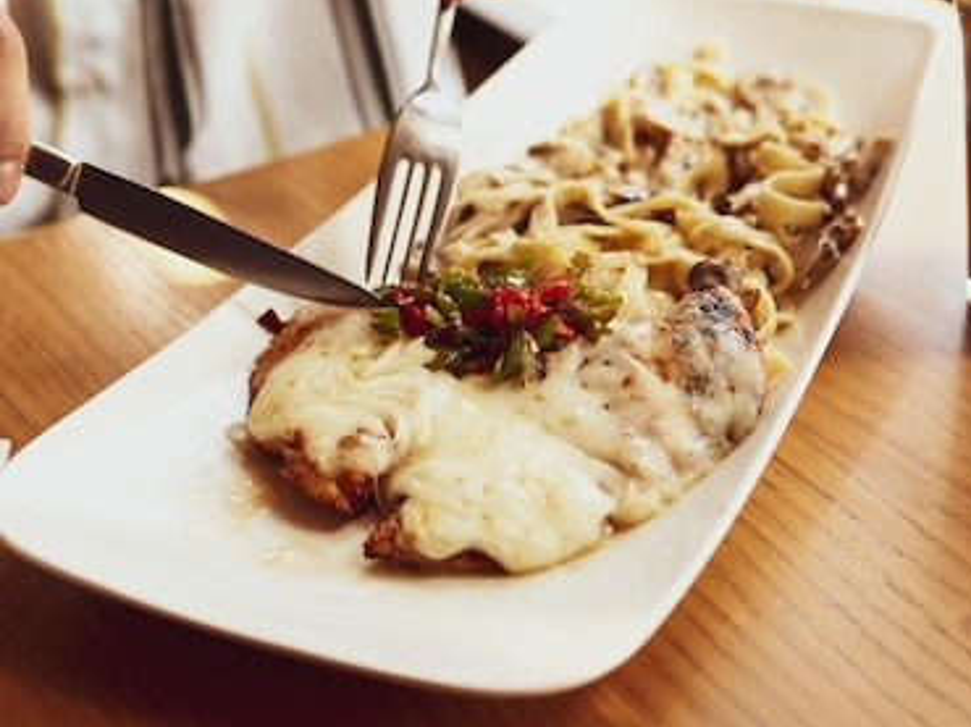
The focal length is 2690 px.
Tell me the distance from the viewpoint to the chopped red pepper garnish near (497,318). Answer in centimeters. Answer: Somewhere near 76.0 cm.
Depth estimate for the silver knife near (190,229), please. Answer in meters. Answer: 0.792 m, roughly.
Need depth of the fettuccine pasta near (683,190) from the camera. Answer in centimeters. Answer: Close to 88.9 cm.
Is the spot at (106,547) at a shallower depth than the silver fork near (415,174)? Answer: Yes
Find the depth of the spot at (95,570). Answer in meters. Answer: I'd estimate 0.699 m.
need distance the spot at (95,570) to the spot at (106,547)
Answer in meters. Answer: Somewhere around 0.012 m.
